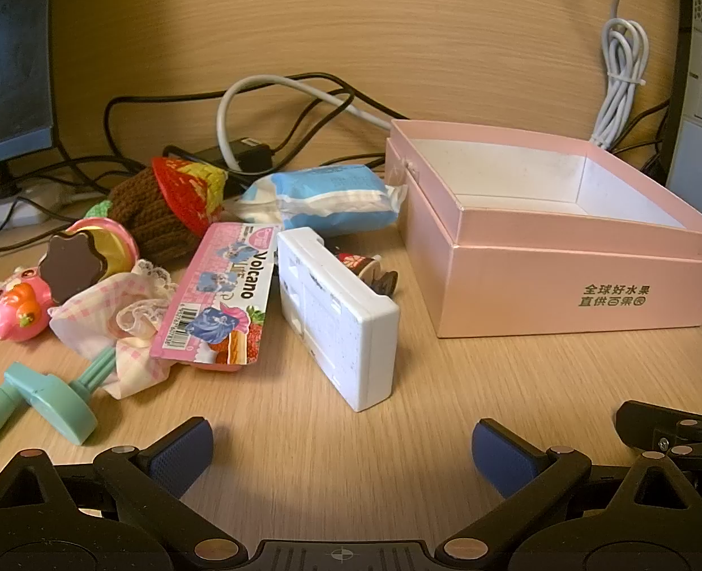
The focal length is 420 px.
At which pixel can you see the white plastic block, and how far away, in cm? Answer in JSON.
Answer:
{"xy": [339, 312], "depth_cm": 16.1}

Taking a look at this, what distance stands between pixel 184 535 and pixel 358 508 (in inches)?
3.47

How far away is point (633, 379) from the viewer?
7.24 inches

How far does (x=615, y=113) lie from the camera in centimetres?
34.9

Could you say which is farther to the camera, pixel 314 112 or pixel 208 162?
pixel 314 112

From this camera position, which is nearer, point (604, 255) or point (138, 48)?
point (604, 255)

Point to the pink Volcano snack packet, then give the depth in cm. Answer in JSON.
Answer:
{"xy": [226, 295], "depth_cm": 20.3}

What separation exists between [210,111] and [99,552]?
0.40m

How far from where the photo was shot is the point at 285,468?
0.15 m

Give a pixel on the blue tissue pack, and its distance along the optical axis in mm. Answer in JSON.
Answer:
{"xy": [322, 199], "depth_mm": 231}

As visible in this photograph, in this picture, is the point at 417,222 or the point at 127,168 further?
the point at 127,168

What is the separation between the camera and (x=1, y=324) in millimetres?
178

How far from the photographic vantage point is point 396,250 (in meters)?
0.28

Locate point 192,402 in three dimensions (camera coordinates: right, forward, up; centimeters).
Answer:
(-7.0, 17.3, -5.0)

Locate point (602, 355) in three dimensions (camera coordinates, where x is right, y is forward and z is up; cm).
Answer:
(13.6, 19.9, -3.5)

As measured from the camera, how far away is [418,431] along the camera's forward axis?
0.16 metres

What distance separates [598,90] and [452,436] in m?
0.40

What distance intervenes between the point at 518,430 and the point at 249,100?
1.171 feet

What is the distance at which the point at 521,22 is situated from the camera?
1.083 feet

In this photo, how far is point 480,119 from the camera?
1.266 feet
